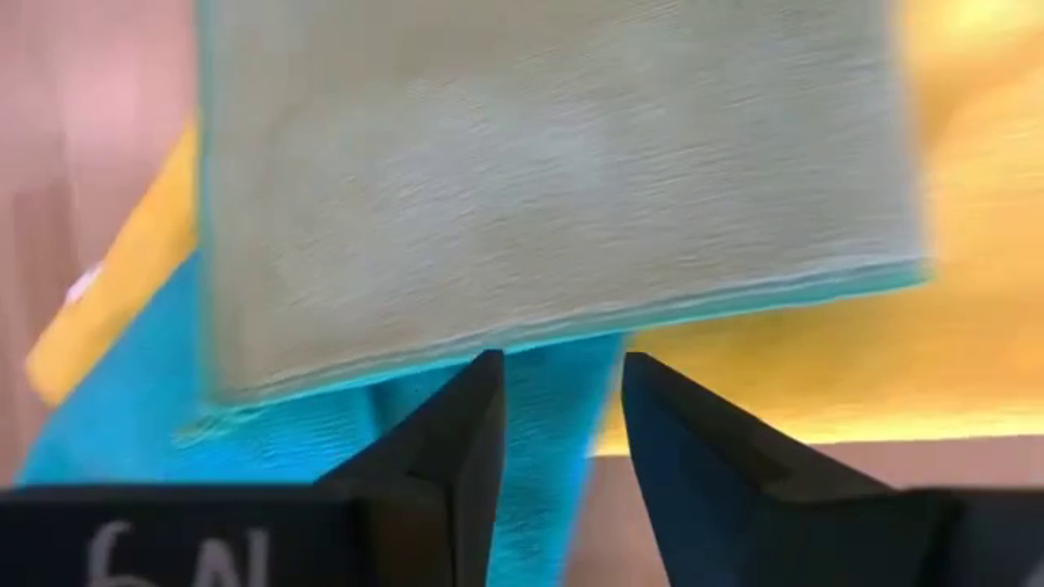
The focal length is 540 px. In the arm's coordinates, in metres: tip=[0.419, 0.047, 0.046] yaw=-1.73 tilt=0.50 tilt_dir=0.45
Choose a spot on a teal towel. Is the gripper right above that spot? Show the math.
Teal towel: pixel (128, 432)
Going straight down, the gripper lands at: (603, 361)
Offset right in the image ~ -0.170 m
Offset up in the image ~ -0.029 m
Image right, in the arm's axes = (cos(yaw), sin(yaw)) = (cos(-1.73), sin(-1.73)) = (-0.159, -0.987)
Image up, in the arm's axes = (-sin(yaw), cos(yaw)) = (0.987, -0.159)
Move = offset right * image right + offset up * image up = -0.170 * (-0.159, -0.987) + (-0.029) * (0.987, -0.159) = (-0.002, 0.172) m
Goal = tip + move = (0.419, 0.047) + (-0.002, 0.172) = (0.417, 0.219) m
Length of the move = sqrt((-0.002)**2 + 0.172**2) = 0.172 m
Lined up (within 0.02 m)? 0.172 >= 0.02, so no
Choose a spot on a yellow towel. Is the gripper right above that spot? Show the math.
Yellow towel: pixel (911, 364)
Going straight down, the gripper lands at: (603, 361)
Offset right in the image ~ 0.077 m
Offset up in the image ~ 0.000 m
Image right, in the arm's axes = (cos(yaw), sin(yaw)) = (cos(-1.73), sin(-1.73)) = (-0.159, -0.987)
Image up, in the arm's axes = (-sin(yaw), cos(yaw)) = (0.987, -0.159)
Move = offset right * image right + offset up * image up = 0.077 * (-0.159, -0.987) + 0.000 * (0.987, -0.159) = (-0.012, -0.076) m
Goal = tip + move = (0.419, 0.047) + (-0.012, -0.076) = (0.407, -0.029) m
Length of the move = sqrt((-0.012)**2 + (-0.076)**2) = 0.077 m
Lined up (within 0.02 m)? 0.077 >= 0.02, so no
